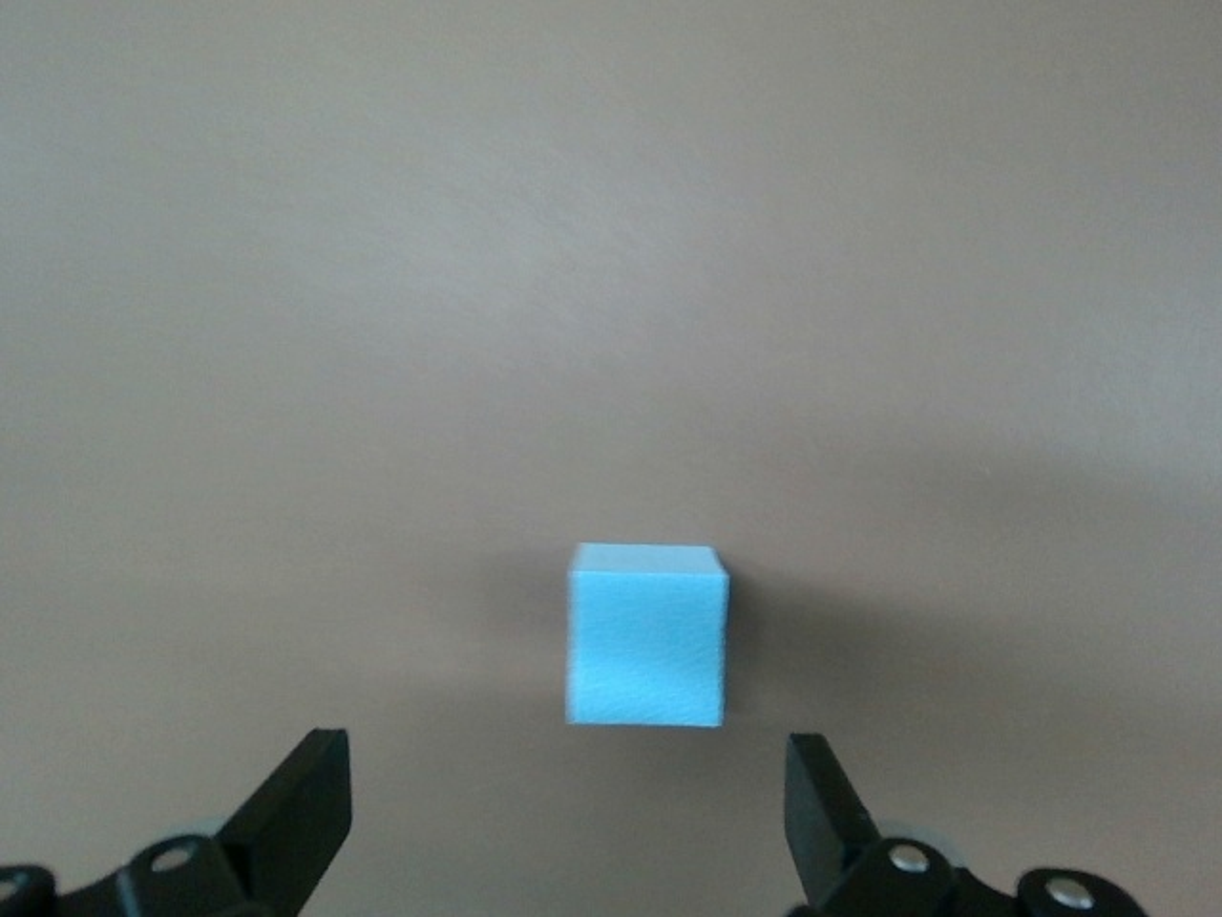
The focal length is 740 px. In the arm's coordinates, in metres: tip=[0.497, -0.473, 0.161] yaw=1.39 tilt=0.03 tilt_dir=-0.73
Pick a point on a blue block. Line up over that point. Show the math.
Blue block: pixel (646, 602)
Spot straight below the gripper: (595, 598)
Error right in the image ≈ 0.019 m
Error up in the image ≈ -0.002 m
Image right, in the arm's axes = (cos(yaw), sin(yaw)) = (cos(1.39), sin(1.39)) = (0.180, 0.984)
Image up, in the arm's axes = (-sin(yaw), cos(yaw)) = (-0.984, 0.180)
Move = error right · image right + error up · image up = 0.019 · (0.180, 0.984) + (-0.002) · (-0.984, 0.180) = (0.005, 0.018) m
Target = tip + move = (0.497, -0.473) + (0.005, 0.018) = (0.502, -0.455) m
Distance to move = √(0.005² + 0.018²) = 0.019 m
Lined up before moving (within 0.02 m)? 0.019 < 0.02, so yes
